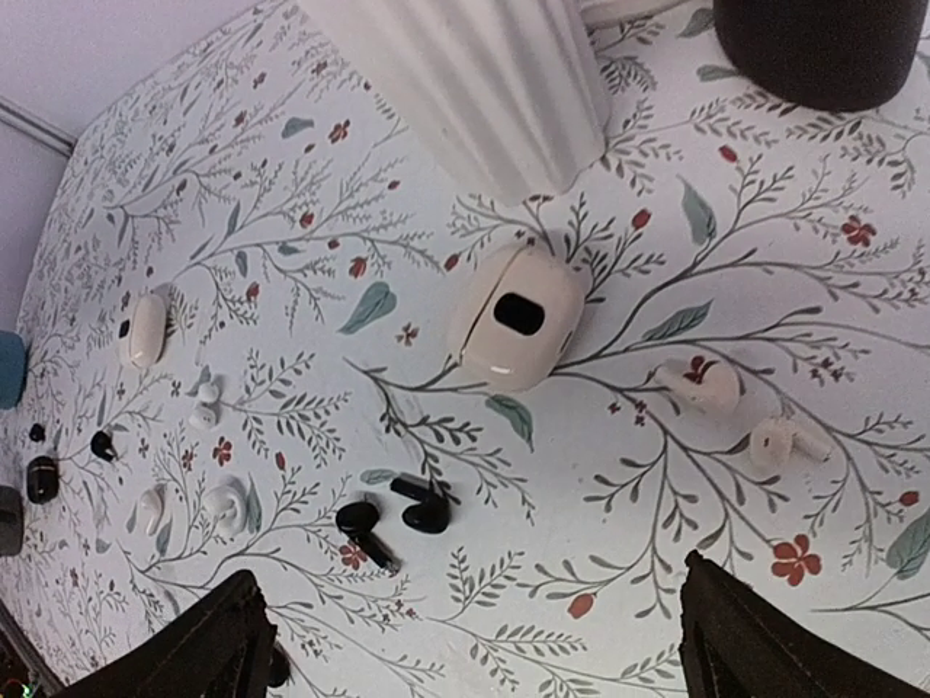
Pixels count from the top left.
> Would the test x < width / 2 evaluate to true for the floral cloth at pixel x=744, y=229?
no
> Would cropping away the left half of this picture keep the part of the floral cloth at pixel x=744, y=229 in view?
yes
